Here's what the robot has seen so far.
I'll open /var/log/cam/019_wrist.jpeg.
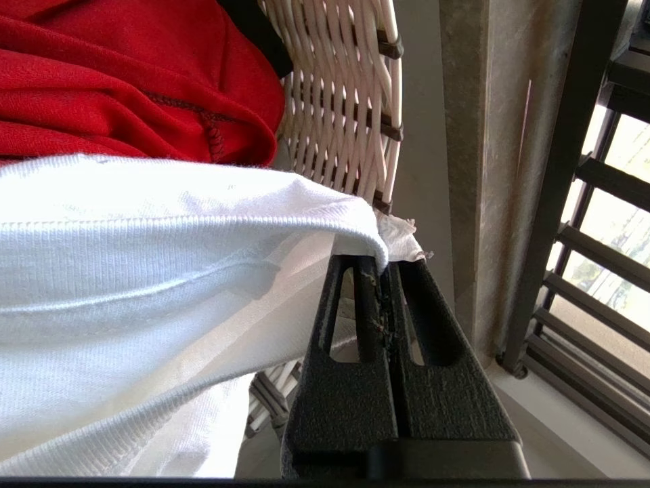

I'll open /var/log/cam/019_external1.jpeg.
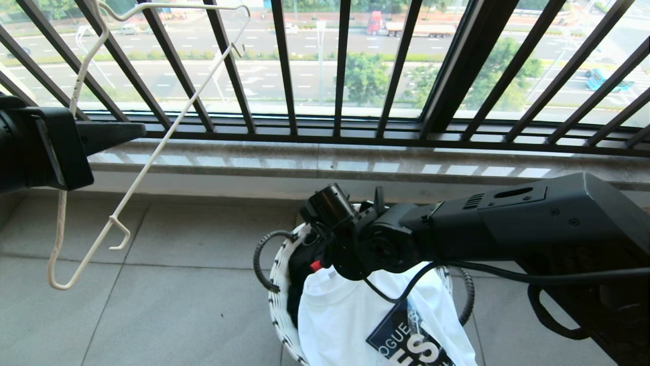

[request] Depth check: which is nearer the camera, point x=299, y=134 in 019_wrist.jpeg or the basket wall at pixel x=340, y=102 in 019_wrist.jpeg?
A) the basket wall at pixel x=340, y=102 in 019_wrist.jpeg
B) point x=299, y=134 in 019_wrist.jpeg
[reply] A) the basket wall at pixel x=340, y=102 in 019_wrist.jpeg
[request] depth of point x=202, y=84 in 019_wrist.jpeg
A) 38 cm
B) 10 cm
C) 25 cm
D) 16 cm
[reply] D) 16 cm
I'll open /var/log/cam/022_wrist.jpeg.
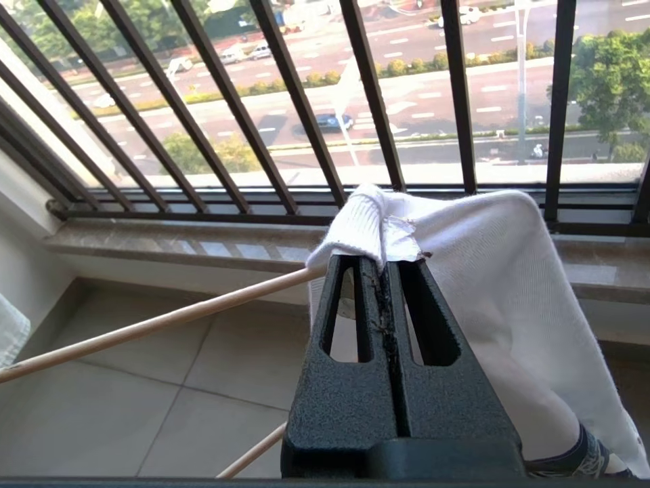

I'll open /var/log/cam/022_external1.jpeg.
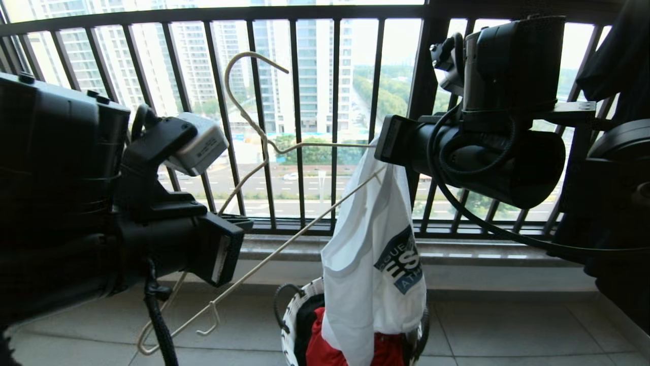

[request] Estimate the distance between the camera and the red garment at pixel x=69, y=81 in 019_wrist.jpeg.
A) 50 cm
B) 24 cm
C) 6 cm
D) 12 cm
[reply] D) 12 cm
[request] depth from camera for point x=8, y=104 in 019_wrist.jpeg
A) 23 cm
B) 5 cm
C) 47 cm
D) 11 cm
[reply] D) 11 cm
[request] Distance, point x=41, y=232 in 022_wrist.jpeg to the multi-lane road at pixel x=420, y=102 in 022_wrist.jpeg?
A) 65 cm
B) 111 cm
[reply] B) 111 cm
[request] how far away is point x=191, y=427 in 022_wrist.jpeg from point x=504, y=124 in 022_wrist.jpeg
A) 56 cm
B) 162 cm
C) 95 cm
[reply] C) 95 cm
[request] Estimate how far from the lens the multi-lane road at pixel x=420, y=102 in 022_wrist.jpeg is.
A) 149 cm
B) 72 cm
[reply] B) 72 cm
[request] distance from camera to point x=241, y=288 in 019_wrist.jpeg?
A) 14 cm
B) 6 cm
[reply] A) 14 cm
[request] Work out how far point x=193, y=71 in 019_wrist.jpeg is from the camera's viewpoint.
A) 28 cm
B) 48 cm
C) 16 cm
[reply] C) 16 cm
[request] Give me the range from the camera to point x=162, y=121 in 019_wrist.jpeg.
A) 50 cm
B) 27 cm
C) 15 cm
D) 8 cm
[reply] C) 15 cm
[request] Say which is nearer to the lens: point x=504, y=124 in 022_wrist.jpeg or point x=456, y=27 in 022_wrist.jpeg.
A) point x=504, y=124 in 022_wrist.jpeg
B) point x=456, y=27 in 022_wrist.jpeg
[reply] B) point x=456, y=27 in 022_wrist.jpeg
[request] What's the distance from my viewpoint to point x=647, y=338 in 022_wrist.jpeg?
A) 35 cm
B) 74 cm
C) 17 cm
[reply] B) 74 cm
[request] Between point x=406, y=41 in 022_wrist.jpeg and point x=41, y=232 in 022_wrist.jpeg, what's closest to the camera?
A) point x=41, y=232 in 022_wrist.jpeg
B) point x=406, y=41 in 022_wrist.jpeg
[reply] B) point x=406, y=41 in 022_wrist.jpeg
